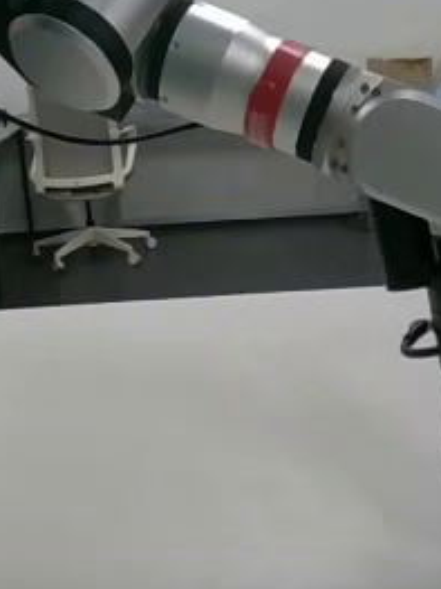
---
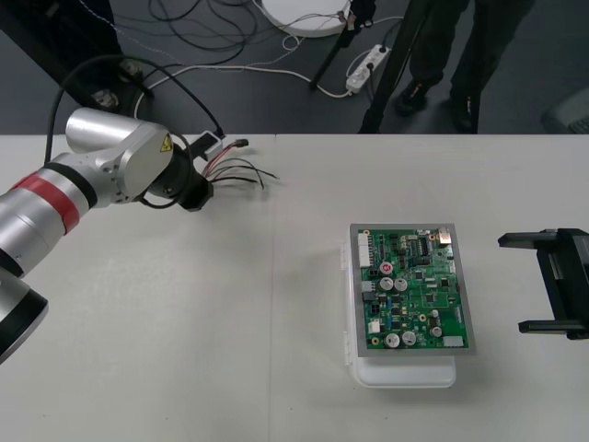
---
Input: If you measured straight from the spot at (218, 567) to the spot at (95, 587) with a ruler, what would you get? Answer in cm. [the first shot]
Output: 8.6cm
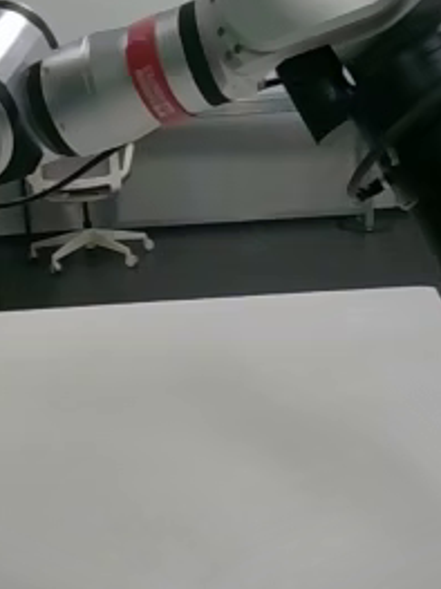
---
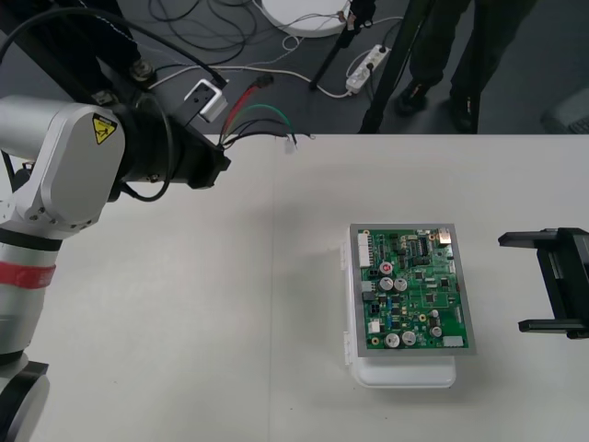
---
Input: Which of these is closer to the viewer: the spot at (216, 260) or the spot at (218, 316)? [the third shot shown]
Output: the spot at (218, 316)
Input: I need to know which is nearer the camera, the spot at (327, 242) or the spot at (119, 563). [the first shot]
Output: the spot at (119, 563)
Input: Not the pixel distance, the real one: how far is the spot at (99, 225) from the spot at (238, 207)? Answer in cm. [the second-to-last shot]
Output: 78.4cm
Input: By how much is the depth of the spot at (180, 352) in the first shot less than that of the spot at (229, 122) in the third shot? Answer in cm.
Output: 384.5cm
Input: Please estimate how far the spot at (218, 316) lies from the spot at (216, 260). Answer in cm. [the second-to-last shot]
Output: 325.9cm
